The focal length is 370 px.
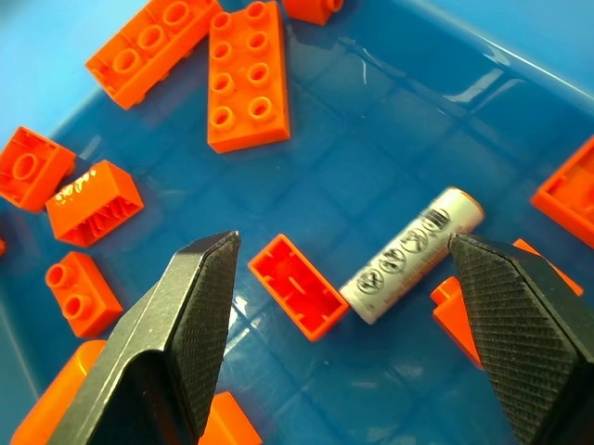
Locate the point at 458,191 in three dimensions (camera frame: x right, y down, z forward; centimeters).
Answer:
(5.1, -0.9, 11.2)

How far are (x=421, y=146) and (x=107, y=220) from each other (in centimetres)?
12.7

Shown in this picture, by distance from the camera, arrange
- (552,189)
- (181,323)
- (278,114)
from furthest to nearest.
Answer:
(278,114) → (552,189) → (181,323)

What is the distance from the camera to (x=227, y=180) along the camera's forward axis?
0.478 feet

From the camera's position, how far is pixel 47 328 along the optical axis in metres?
0.145

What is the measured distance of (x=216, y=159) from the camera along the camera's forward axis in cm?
15.0

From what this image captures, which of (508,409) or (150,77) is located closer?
(508,409)

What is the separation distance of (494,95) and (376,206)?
0.181 ft

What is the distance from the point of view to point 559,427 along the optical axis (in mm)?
60

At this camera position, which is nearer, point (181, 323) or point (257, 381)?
point (181, 323)

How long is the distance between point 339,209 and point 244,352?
0.195 feet

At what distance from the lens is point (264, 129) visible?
5.46 inches

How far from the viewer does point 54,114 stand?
180mm

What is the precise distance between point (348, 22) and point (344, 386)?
0.453ft

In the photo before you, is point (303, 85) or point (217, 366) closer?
point (217, 366)

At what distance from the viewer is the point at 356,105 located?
0.138 metres

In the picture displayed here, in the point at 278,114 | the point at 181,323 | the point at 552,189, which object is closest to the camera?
the point at 181,323

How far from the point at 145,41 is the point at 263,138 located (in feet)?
0.261

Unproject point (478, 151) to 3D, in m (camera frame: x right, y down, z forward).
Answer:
(0.062, -0.024, 0.121)

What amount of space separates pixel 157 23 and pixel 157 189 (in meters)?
0.080

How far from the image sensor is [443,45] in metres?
0.134

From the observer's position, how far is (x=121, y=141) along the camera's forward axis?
165 millimetres

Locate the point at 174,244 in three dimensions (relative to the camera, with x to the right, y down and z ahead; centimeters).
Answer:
(-4.7, 0.9, 14.4)
